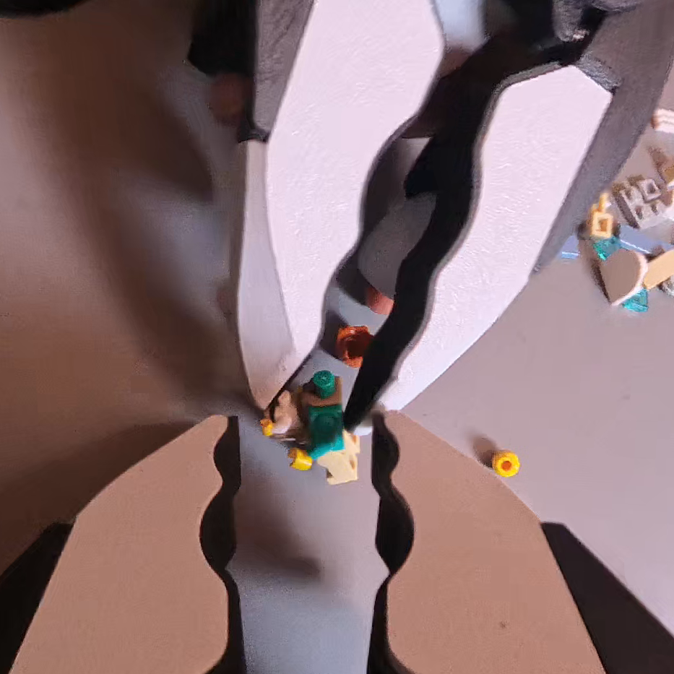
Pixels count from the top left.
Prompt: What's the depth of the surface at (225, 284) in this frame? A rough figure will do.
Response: 17cm

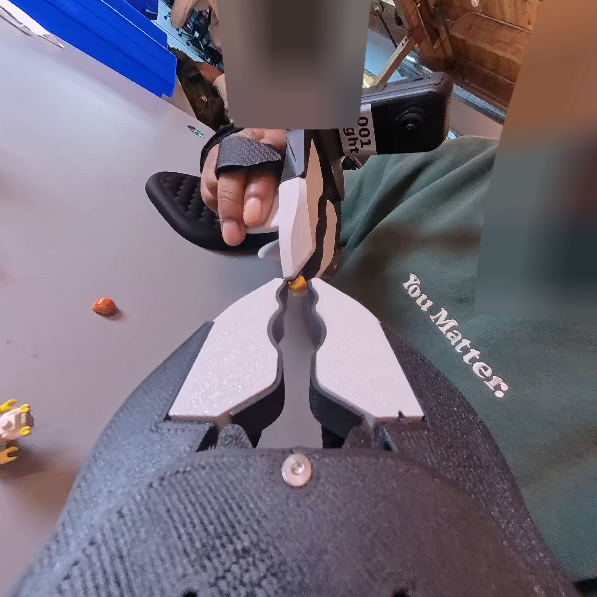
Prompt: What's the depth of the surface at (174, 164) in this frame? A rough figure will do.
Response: 37cm

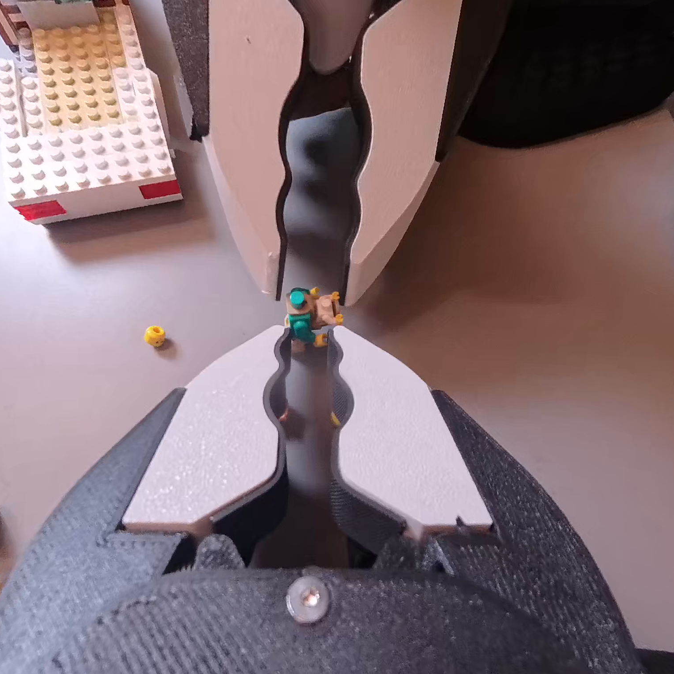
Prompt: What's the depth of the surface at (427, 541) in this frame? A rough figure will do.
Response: 6cm

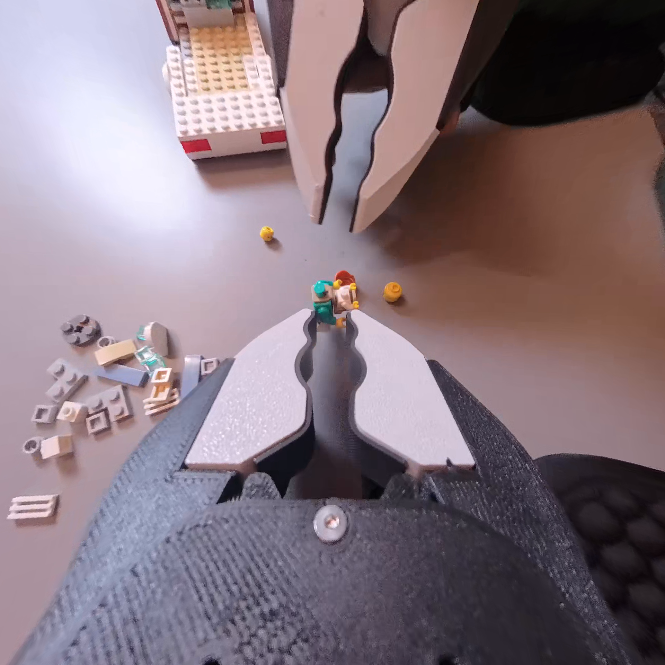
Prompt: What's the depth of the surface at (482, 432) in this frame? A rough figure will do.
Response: 7cm

